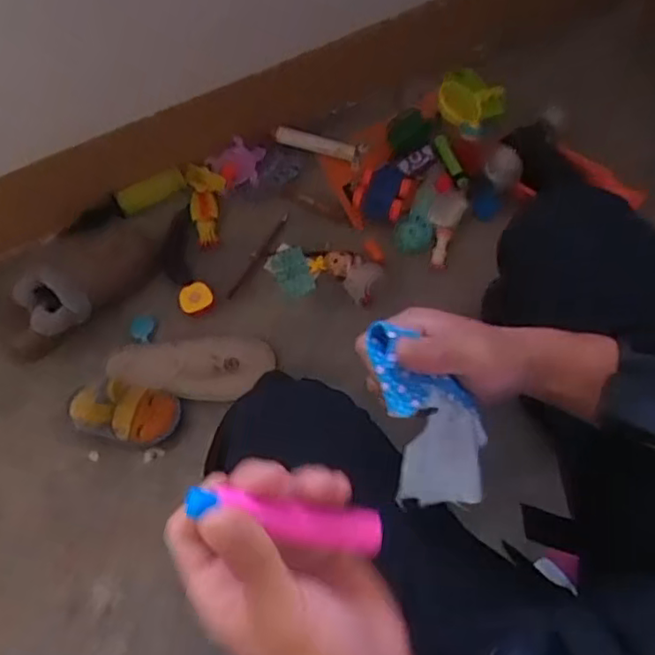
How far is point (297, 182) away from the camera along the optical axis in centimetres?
107.2

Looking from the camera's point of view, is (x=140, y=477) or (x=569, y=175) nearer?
(x=140, y=477)

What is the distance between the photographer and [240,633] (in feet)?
0.910

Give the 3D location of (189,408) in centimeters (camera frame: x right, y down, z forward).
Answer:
(-20.8, 12.2, 97.2)

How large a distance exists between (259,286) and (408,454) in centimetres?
68.8

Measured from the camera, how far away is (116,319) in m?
1.002

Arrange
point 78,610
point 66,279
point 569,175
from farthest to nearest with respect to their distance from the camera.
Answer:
point 569,175
point 66,279
point 78,610

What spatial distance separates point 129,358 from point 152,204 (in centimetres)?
26.5

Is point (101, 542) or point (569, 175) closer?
point (101, 542)

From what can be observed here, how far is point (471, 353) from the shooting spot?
0.382 m

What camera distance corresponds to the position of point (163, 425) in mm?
945

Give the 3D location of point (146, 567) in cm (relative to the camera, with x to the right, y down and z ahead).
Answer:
(-24.7, 32.7, 87.8)

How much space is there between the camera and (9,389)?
1.016 m

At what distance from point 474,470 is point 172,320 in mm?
692

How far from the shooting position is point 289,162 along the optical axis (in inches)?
43.73

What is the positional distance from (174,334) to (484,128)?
2.000 ft

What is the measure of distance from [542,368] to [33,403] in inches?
33.57

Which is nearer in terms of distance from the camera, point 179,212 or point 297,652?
point 297,652

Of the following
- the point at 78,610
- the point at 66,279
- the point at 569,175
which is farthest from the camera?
the point at 569,175

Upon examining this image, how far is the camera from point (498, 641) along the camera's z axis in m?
0.407

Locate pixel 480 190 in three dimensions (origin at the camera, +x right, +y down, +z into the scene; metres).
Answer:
(0.249, -0.223, 1.049)

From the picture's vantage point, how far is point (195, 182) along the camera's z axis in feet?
3.575

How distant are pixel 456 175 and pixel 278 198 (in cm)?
29.7
